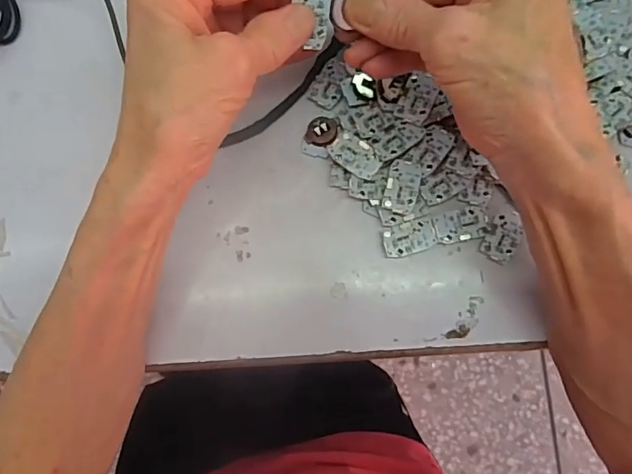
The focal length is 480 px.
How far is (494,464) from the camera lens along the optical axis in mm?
1040

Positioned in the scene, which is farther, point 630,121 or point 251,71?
point 630,121

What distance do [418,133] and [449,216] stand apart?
0.05 m

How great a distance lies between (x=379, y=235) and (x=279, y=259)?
0.195ft

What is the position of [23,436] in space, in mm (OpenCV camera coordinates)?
(-140, 96, 215)

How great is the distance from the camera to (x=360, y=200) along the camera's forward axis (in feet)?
0.94

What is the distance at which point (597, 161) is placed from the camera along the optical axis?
20.3 centimetres

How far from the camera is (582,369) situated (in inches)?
10.19

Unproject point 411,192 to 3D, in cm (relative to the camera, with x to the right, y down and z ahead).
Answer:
(5.2, -2.5, 27.7)

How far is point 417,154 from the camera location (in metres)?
0.28

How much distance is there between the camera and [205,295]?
27.5cm

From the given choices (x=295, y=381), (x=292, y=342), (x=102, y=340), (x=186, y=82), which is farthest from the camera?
(x=295, y=381)

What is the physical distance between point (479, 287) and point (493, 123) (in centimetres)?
11.1

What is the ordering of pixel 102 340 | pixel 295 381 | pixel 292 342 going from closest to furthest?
1. pixel 102 340
2. pixel 292 342
3. pixel 295 381

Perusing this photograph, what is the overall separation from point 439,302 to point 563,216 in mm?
85

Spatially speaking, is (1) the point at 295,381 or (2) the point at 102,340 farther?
(1) the point at 295,381

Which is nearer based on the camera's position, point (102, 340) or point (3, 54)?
point (102, 340)

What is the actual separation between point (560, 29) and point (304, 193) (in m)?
0.14

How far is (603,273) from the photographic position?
0.23 m

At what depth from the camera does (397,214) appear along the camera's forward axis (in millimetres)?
282

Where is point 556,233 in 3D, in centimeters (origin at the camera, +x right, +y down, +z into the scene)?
(10.5, -0.2, 22.7)

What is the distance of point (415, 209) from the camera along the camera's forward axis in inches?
11.14

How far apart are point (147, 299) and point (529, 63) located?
196 millimetres
